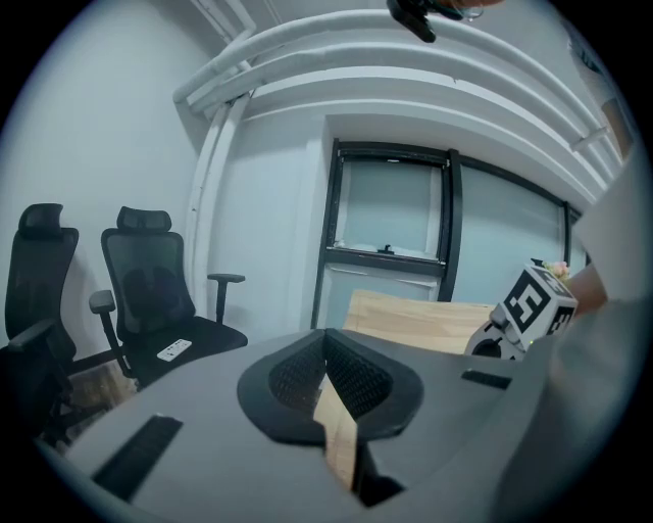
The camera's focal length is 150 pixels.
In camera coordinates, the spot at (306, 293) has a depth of 37 inches.
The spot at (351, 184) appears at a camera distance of 44 inches.
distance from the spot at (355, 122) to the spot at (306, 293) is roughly 46 inches
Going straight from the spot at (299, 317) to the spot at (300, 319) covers 1 inch.
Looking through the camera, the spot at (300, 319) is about 35 inches away.
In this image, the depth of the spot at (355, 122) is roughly 32 inches.
